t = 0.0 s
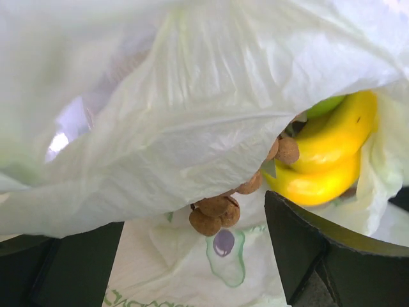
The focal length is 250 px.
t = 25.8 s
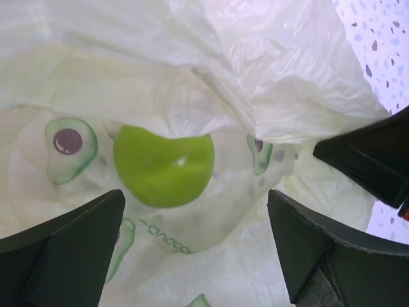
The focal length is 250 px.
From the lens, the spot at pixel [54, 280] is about 8.1 cm away.
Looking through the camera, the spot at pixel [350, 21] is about 39.2 cm away.
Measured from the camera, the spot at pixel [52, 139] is 20.9 cm away.
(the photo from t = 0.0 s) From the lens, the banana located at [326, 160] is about 21.2 cm away.
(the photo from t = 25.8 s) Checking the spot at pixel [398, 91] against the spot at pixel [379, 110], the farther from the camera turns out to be the spot at pixel [398, 91].
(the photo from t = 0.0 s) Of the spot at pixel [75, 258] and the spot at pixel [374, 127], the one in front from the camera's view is the spot at pixel [75, 258].
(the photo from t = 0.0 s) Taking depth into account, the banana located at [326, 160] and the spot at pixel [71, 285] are 19.9 cm apart.
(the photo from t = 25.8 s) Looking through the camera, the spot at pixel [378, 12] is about 42.6 cm away.
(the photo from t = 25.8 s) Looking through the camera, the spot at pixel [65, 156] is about 21.2 cm away.
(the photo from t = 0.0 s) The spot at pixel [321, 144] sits 21.1 cm from the camera.
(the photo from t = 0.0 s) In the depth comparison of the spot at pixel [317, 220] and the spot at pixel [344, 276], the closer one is the spot at pixel [344, 276].
